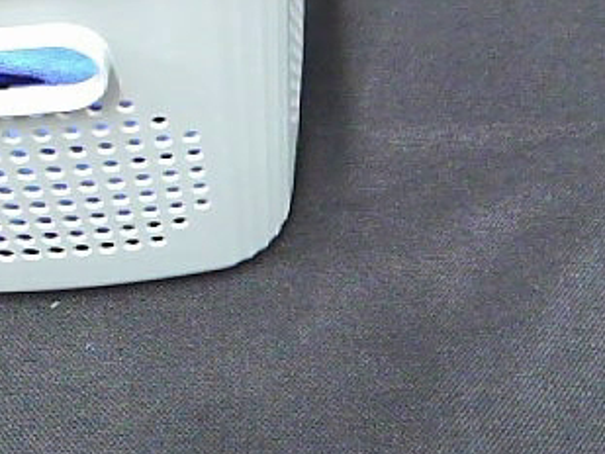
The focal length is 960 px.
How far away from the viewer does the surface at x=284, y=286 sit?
0.428 metres
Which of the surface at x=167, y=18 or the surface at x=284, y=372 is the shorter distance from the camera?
the surface at x=167, y=18
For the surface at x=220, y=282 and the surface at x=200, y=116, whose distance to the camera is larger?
the surface at x=220, y=282
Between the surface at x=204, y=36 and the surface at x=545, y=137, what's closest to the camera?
the surface at x=204, y=36
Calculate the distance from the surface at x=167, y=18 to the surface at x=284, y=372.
0.164 metres
